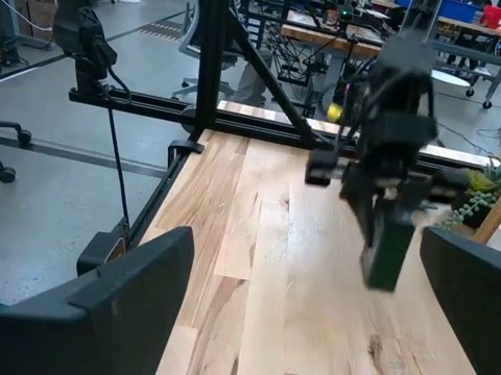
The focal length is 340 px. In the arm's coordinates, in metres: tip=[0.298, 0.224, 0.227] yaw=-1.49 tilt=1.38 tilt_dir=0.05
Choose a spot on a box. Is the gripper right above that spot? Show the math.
Box: at (389, 250)
Spot straight below the gripper: below the picture
Error right in the picture ≈ 0.117 m
Error up in the picture ≈ 0.156 m
Picture right, in the arm's axes = (cos(yaw), sin(yaw)) = (cos(-1.49), sin(-1.49)) = (0.081, -0.997)
Picture up, in the arm's axes = (-sin(yaw), cos(yaw)) = (0.997, 0.081)
Move = error right · picture right + error up · picture up = 0.117 · (0.081, -0.997) + 0.156 · (0.997, 0.081) = (0.165, -0.104) m
New position = tip + move = (0.298, 0.224) + (0.165, -0.104) = (0.463, 0.120) m
Distance to move = √(0.165² + (-0.104)²) = 0.195 m
Lined up (within 0.02 m)? 0.195 ≥ 0.02, so no
